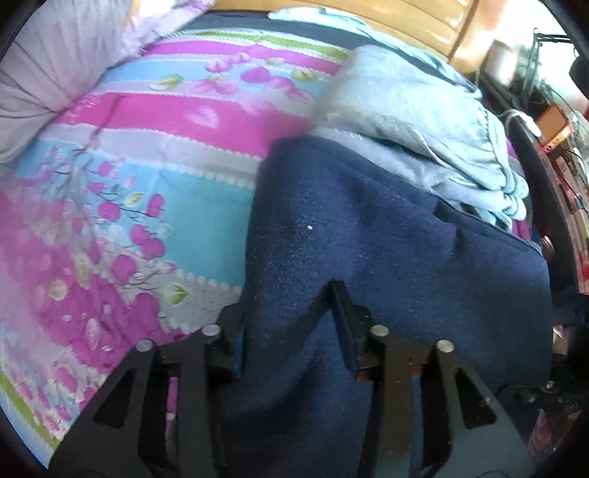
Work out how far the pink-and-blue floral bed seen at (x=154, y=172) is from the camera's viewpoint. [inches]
I'd say 7.3 inches.
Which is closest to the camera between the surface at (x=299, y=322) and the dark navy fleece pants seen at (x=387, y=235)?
The closer one is the surface at (x=299, y=322).
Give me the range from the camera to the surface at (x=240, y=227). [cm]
About 18.1 centimetres.
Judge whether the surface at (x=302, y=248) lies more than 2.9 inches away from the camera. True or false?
True
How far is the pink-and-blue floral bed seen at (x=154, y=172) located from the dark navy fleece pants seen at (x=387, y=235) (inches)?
Approximately 8.2 inches.
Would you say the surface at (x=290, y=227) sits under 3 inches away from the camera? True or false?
False
